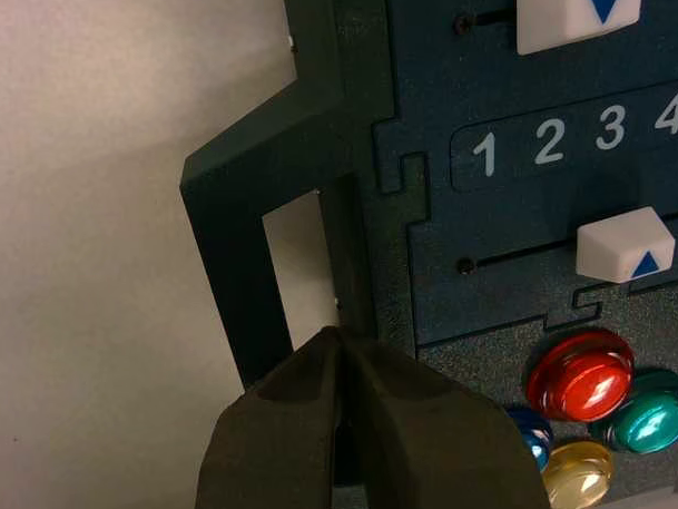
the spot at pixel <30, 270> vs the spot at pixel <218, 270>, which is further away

the spot at pixel <30, 270>

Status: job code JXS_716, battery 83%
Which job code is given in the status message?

JXS_716

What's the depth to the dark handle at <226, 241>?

I'd estimate 107 mm.

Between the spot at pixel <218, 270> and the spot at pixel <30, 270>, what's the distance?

Close to 125 mm.

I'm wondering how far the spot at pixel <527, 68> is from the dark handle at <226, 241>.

Roughly 74 mm in a straight line.

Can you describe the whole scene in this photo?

A dark panel with a handle-like frame on its side sits over a pale surface. The panel has white sliding knobs with blue triangles, a strip of printed numbers, and shiny round buttons in several colours. Dark gripper fingers reach in from the bottom edge.

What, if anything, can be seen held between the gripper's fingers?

No object can be seen between the fingers, which appear closed together.

